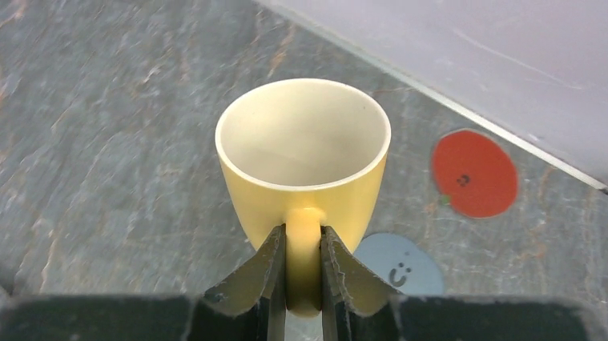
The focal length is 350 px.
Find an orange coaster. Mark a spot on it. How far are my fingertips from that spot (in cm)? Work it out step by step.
Where the fingertips would meet: pixel (303, 232), depth ≈ 15.0 cm
Orange coaster: pixel (473, 166), depth ≈ 32.0 cm
Forward = object depth − fingertip depth = 32.0 − 15.0 = 17.0 cm
Right of the fingertips ≈ 15.5 cm
Down from the fingertips ≈ -4.2 cm
Straight-line distance = √(forward² + right² + down²) = √(17.0² + 15.5² + (-4.2)²) = 23.4 cm
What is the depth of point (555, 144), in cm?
35.5
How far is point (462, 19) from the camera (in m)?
0.30
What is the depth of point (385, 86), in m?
0.34
